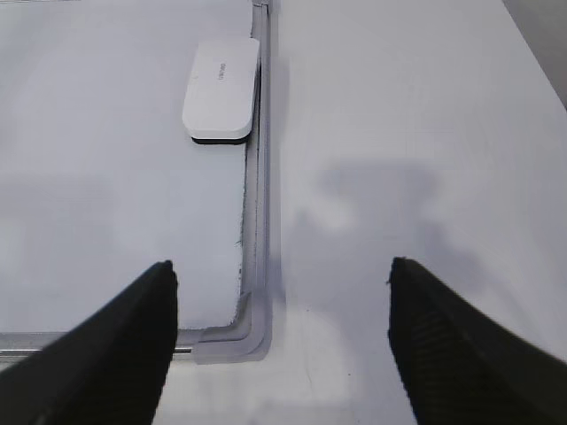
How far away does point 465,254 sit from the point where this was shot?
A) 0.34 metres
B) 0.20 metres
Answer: A
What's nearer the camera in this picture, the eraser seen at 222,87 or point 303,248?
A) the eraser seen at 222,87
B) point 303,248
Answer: B
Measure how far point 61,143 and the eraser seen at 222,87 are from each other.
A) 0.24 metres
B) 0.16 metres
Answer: B
